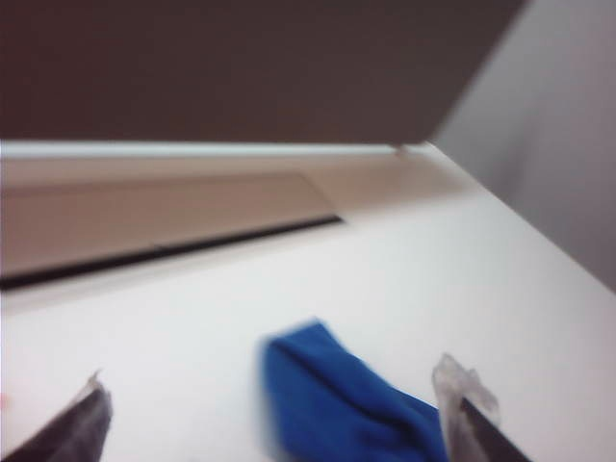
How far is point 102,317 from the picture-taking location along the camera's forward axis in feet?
0.993

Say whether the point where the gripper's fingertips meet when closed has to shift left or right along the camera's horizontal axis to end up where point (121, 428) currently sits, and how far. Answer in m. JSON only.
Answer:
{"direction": "left", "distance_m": 0.104}

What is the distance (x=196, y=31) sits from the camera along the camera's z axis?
1.280 ft

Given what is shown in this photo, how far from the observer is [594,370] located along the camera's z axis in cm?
56.7

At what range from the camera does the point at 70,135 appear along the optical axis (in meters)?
0.385

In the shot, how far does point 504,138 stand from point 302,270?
2.636 feet

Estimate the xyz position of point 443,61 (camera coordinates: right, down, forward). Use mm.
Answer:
(199, -268, 689)

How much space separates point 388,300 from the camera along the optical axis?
1.551 ft

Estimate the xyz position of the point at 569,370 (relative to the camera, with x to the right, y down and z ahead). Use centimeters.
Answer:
(31.0, 16.9, 53.8)

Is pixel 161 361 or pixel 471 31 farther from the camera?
pixel 471 31

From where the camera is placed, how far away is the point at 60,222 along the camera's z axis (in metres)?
0.345

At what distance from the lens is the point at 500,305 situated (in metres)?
0.581

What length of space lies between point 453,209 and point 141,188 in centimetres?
53.9

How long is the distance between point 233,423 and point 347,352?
11.1 centimetres

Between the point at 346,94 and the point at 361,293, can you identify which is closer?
the point at 361,293

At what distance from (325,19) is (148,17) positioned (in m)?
0.200

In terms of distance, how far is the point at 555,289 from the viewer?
0.710 metres

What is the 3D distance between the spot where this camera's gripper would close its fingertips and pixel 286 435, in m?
0.190

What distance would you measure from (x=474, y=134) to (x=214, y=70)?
850mm

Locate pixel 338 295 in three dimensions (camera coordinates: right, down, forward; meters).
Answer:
(0.022, 0.063, 0.440)

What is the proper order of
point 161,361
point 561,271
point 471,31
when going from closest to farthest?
point 161,361, point 471,31, point 561,271

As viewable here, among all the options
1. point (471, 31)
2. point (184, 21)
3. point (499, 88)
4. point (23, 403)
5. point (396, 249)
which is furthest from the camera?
point (499, 88)

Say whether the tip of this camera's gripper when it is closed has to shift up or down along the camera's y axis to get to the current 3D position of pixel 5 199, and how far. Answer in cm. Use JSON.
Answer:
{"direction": "up", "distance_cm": 6.3}

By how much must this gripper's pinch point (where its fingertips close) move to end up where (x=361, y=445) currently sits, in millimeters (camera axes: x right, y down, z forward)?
(39, 103, 196)

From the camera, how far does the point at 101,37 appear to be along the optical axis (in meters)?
0.341

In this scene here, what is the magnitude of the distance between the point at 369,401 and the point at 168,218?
23.8 centimetres
